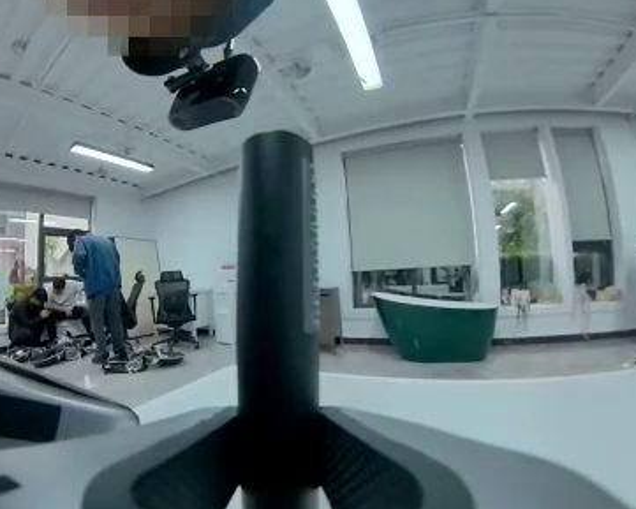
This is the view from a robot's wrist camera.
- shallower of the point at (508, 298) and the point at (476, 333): The point at (476, 333).
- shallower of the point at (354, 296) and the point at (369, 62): The point at (369, 62).
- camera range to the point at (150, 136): 9.5 feet.
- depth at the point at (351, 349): 9.6 feet.
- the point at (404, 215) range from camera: 10.7 feet.
